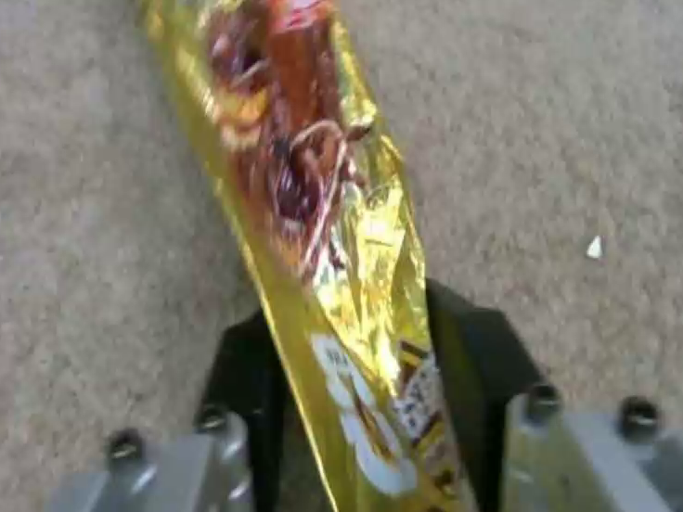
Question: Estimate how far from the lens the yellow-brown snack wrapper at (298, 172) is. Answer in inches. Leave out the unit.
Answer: 4.5

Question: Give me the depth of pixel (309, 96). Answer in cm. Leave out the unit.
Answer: 12.0

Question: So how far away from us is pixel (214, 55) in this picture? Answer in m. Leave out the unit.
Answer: 0.126

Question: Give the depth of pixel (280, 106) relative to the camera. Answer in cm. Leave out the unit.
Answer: 11.9

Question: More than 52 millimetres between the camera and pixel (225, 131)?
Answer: yes

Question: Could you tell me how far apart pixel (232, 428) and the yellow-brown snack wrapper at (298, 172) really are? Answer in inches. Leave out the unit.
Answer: 2.1

